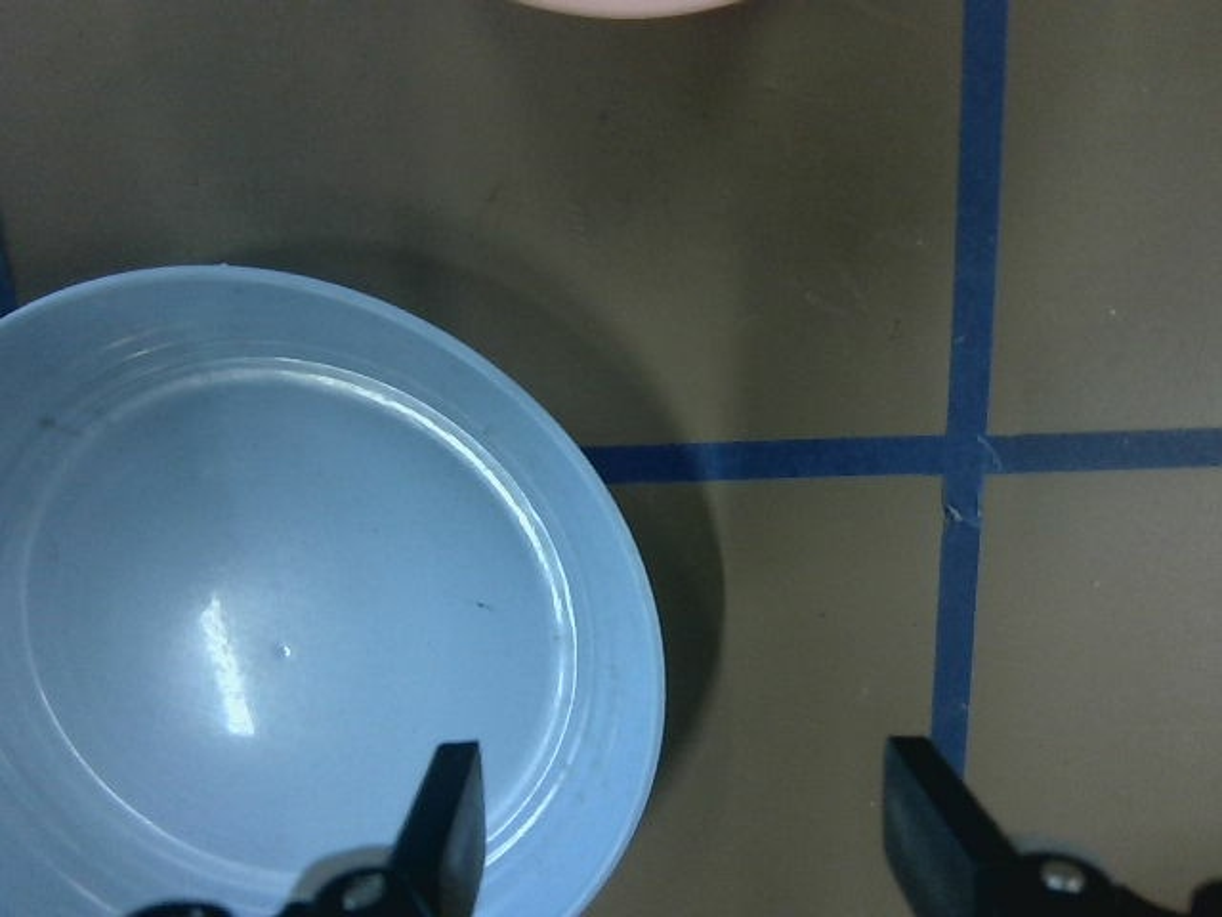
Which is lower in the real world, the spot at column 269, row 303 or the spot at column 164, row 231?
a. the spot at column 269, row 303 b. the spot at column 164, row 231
b. the spot at column 164, row 231
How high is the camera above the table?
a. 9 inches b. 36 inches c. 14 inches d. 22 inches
a. 9 inches
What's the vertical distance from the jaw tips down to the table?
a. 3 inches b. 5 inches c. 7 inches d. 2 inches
a. 3 inches
